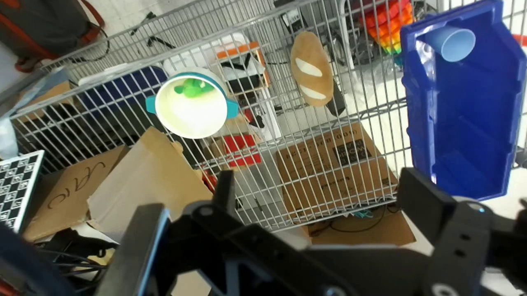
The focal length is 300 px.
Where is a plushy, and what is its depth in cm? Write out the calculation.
Location: (310, 64)
Edge pixels: (293, 75), (329, 63)
Size in pixels = sqrt((329 - 293)**2 + (75 - 63)**2) = 38 px
Actual size ~ 6.7 cm
Distance from the camera = focal length * actual size / size in pixels = 300 * 6.7 / 38 = 52.9 cm
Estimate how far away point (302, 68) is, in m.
0.520
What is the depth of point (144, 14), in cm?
115.4
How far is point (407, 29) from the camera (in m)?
0.504
